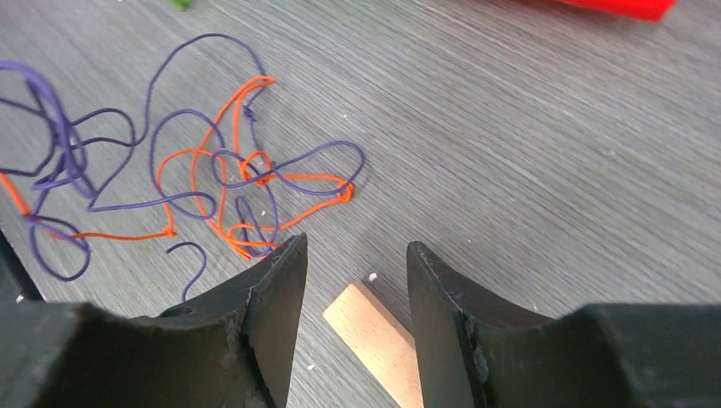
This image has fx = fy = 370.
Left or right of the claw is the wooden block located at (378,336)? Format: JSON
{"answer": "right"}

